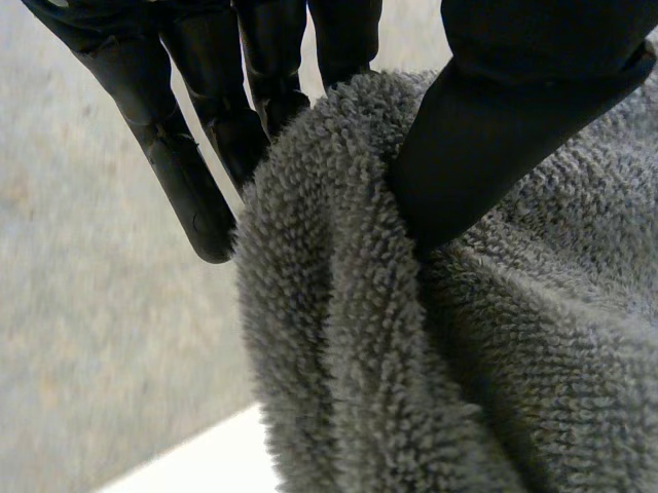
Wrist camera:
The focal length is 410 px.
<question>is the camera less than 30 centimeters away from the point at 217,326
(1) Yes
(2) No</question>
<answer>2</answer>
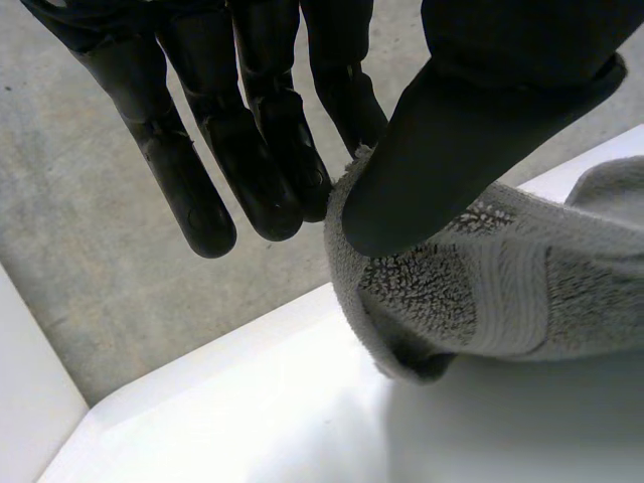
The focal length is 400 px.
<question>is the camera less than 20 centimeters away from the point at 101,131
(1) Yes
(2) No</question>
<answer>2</answer>
